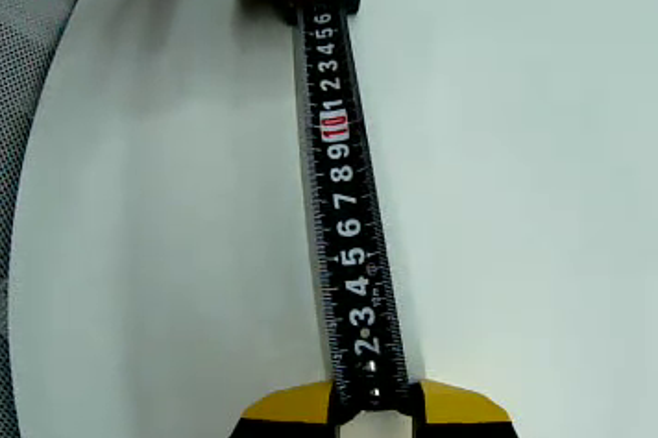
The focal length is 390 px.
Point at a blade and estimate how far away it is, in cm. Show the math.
Position in the image: (342, 217)
Edges: (312, 211), (378, 200)
Apparent size = √((378 − 312)² + (211 − 200)²) = 67 px
Actual size ≈ 2.1 cm
Depth = focal length × actual size ÷ apparent size = 390 × 2.1 ÷ 67 = 12.2 cm
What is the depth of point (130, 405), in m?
0.122
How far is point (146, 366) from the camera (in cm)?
12.8
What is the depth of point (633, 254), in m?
0.137
